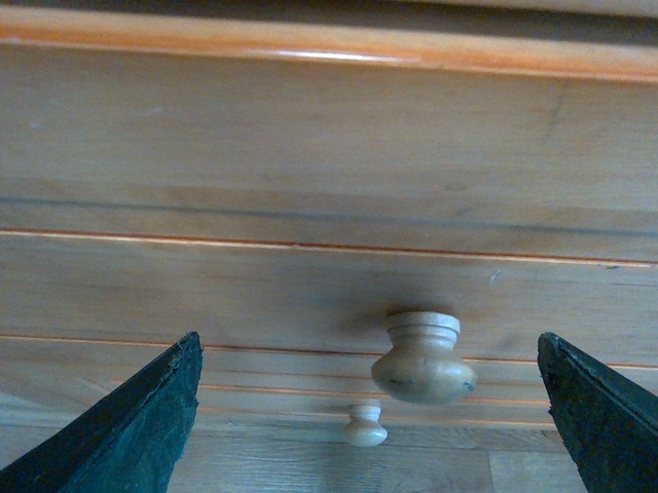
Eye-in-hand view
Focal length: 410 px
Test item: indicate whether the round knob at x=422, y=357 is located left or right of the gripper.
right
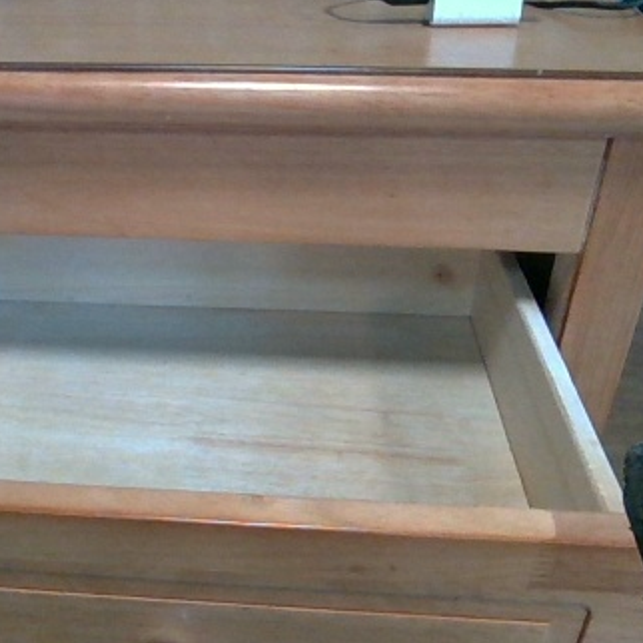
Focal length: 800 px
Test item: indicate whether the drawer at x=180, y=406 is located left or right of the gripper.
left
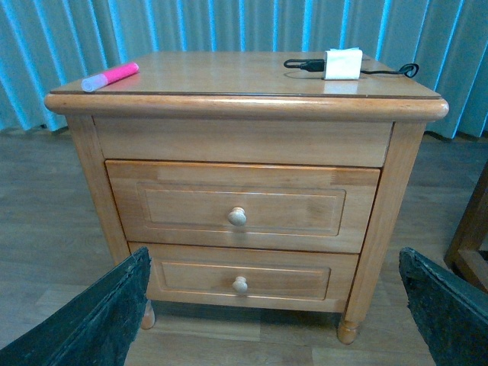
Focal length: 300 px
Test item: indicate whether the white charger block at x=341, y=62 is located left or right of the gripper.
right
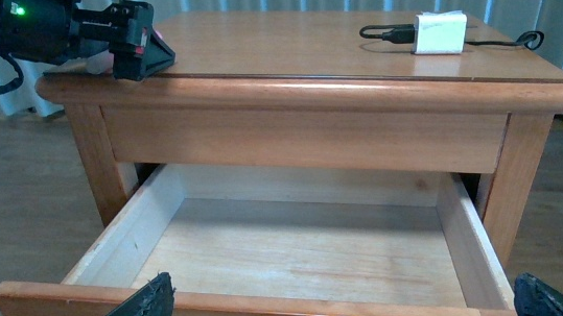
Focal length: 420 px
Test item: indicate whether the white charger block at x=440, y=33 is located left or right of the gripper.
right
